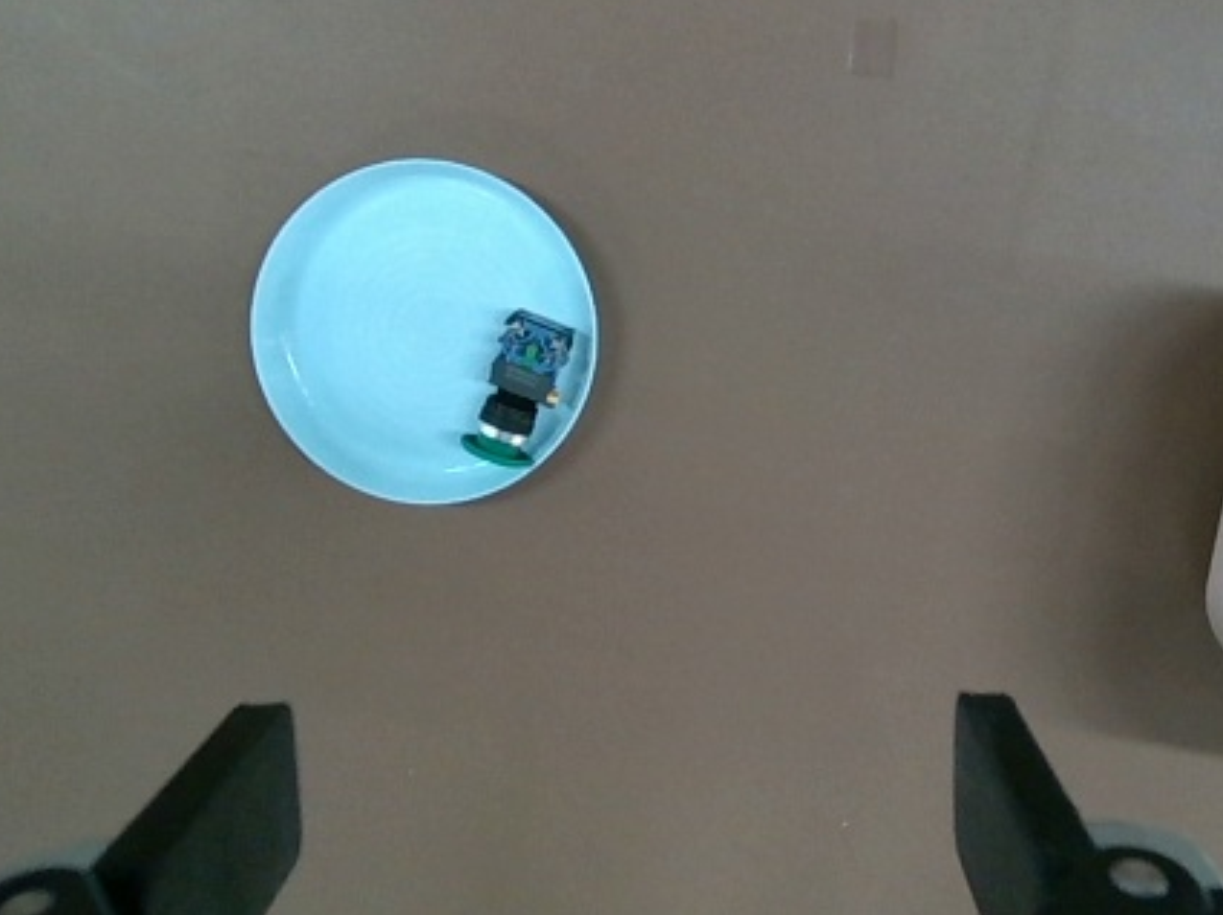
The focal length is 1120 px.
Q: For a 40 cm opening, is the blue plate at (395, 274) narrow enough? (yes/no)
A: yes
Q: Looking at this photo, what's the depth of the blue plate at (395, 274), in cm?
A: 60.0
